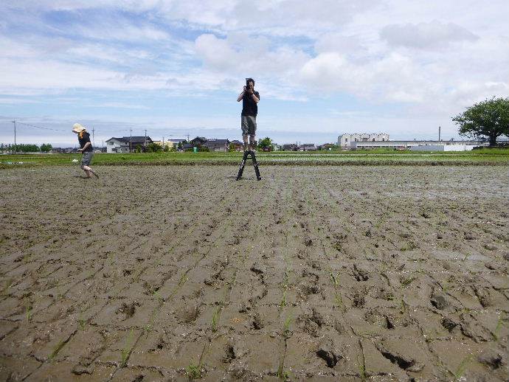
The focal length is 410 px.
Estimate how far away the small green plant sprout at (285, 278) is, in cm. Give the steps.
Opposite edges: (287, 269), (285, 288)
Physical span ≈ 17.8 cm
Span in the image = √((287 - 285)² + (288 - 269)²) = 19 px
Depth = focal length · physical span / span in the image = 410 · 17.8 / 19 = 384.1 cm
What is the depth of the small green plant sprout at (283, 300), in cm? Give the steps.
Opposite edges: (285, 291), (280, 307)
Physical span ≈ 13.7 cm
Span in the image = √((285 - 280)² + (307 - 291)²) = 17 px
Depth = focal length · physical span / span in the image = 410 · 13.7 / 17 = 330.4 cm
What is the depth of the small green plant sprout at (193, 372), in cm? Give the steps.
Opposite edges: (185, 372), (201, 372)
Physical span ≈ 9.7 cm
Span in the image = 201 - 185 = 16 px
Depth = focal length · physical span / span in the image = 410 · 9.7 / 16 = 248.6 cm
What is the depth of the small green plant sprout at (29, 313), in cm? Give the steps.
Opposite edges: (30, 303), (28, 321)
Physical span ≈ 15.2 cm
Span in the image = √((30 - 28)² + (321 - 303)²) = 18 px
Depth = focal length · physical span / span in the image = 410 · 15.2 / 18 = 346.2 cm
